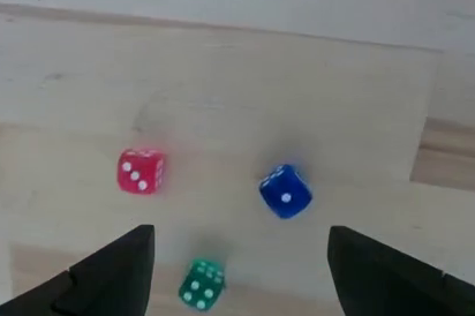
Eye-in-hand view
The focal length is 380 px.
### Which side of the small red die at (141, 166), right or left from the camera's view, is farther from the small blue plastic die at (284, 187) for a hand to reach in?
left

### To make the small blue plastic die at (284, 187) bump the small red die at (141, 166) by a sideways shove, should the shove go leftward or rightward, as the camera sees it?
leftward

